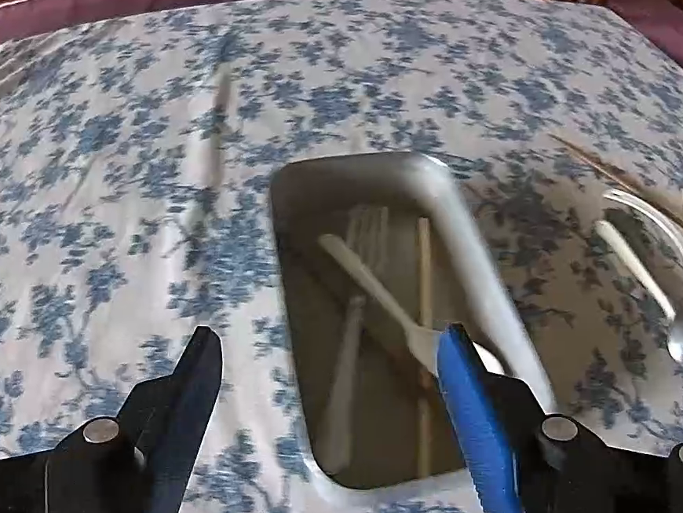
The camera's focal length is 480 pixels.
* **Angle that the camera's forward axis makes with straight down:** 38 deg
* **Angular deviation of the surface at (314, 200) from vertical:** 20 deg
